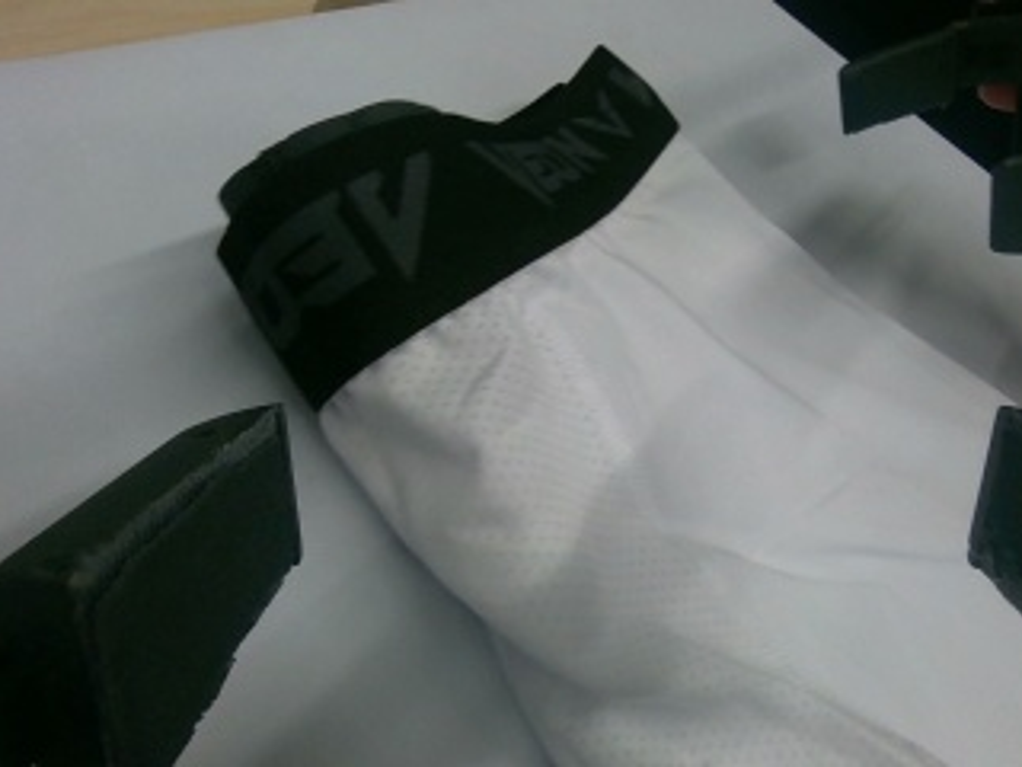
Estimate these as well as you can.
Tell me the width of the black waistband in the real world.
Answer:
Side to side, the width of the black waistband is about 3.9 centimeters.
Find the depth of the black waistband.
Answer:
The distance from the camera to the black waistband is 12.4 centimeters.
